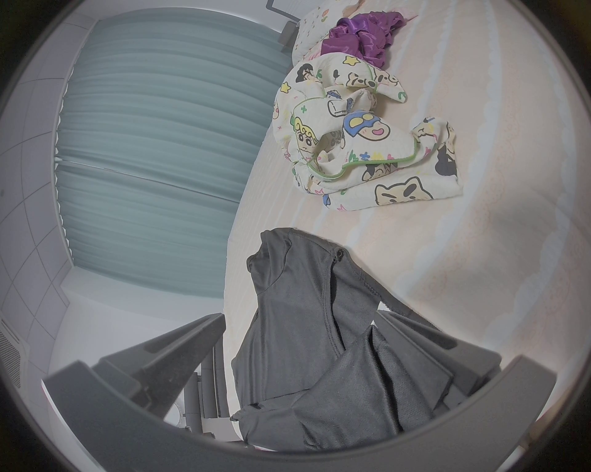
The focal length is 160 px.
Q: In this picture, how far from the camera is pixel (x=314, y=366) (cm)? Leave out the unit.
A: 16.8
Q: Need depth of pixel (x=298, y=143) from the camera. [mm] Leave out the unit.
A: 184
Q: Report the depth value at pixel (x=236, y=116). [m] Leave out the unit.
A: 1.147
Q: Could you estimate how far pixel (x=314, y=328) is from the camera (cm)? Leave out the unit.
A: 18.8
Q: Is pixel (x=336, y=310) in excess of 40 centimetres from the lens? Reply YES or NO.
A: NO
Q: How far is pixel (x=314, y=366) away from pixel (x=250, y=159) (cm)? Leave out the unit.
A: 159.2
